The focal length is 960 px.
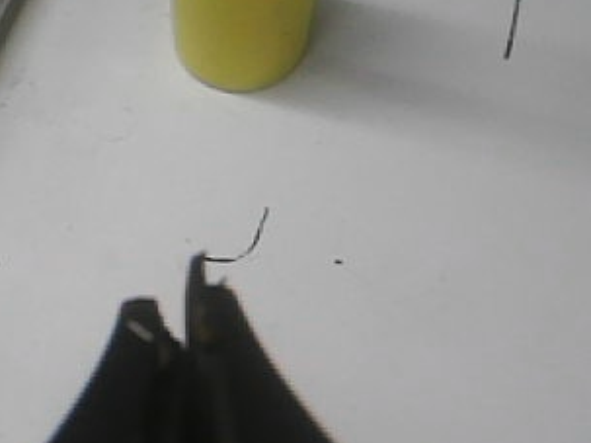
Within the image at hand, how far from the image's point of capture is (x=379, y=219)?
1.359 ft

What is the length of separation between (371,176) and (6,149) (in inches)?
6.26

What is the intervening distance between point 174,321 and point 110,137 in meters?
0.321

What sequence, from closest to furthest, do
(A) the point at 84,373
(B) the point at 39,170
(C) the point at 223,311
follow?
(C) the point at 223,311
(A) the point at 84,373
(B) the point at 39,170

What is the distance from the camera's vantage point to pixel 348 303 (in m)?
0.399

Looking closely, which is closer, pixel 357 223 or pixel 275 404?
pixel 275 404

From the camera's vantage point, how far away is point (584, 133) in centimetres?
43.8

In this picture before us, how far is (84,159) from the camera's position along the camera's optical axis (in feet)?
1.348

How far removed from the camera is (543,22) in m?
0.459

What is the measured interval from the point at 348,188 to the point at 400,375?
3.14 inches

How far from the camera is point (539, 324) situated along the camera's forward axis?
15.86 inches

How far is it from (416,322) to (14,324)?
16.0cm

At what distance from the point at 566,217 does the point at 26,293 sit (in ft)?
0.739

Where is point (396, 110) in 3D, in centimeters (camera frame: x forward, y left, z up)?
(43.5, -4.5, 5.0)

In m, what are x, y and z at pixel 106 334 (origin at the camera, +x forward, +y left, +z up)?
(0.384, 0.075, -0.045)

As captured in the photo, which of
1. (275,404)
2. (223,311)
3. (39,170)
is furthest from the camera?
(39,170)

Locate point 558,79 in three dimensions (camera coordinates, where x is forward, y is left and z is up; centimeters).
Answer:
(44.8, -11.7, 6.5)

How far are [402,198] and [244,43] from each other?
3.70 inches

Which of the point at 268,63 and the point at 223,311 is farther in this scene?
the point at 268,63

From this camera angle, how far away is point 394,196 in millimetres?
419

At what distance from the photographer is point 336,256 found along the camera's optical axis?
0.406m

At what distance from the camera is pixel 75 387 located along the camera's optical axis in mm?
376

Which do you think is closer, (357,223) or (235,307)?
(235,307)
